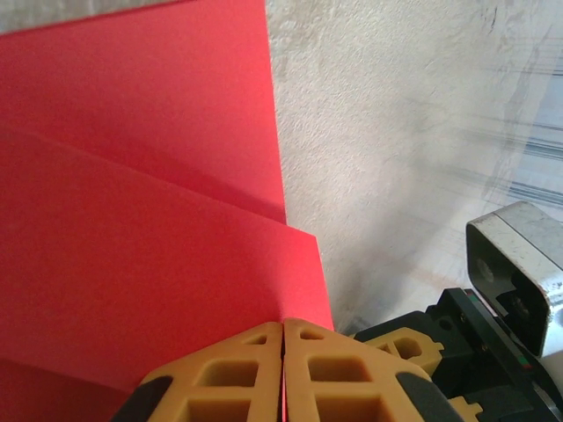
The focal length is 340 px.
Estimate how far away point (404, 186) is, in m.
0.168
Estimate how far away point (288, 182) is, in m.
0.096
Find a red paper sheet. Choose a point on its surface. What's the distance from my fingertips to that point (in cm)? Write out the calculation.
Where the fingertips would meet: at (280, 333), depth: about 9.4 cm
Red paper sheet: at (159, 90), depth: about 5.9 cm
Forward = object depth - fingertip depth = 5.9 - 9.4 = -3.5 cm
Right of the fingertips: about -2.1 cm
Down from the fingertips: about -5.5 cm
Distance = sqrt(forward^2 + right^2 + down^2) = sqrt((-3.5)^2 + (-2.1)^2 + (-5.5)^2) = 6.8 cm
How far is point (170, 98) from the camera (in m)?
0.061
